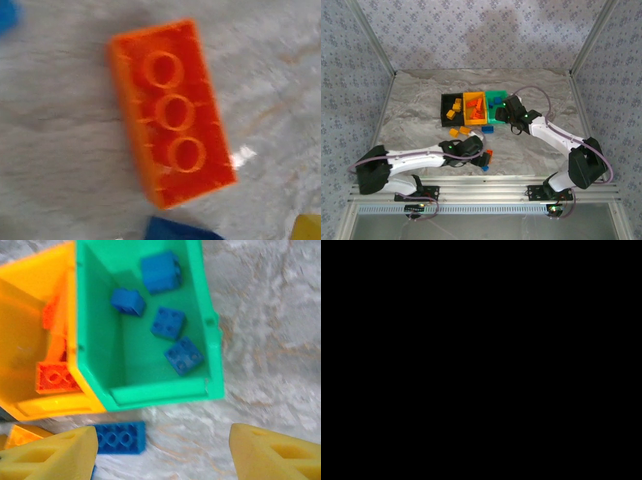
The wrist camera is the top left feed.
shift to point the gripper at the orange-red lego at (x=173, y=114) (cm; count right and up as positive):
+2, +0
measured depth of the orange-red lego at (x=173, y=114) (cm):
14
